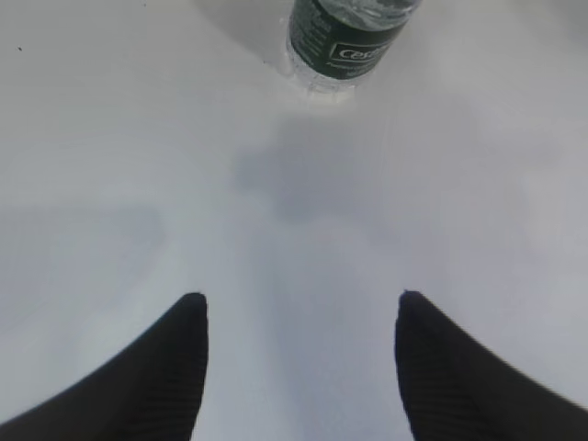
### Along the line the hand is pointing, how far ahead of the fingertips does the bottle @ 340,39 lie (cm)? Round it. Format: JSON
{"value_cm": 11}

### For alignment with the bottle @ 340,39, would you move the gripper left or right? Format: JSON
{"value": "right"}

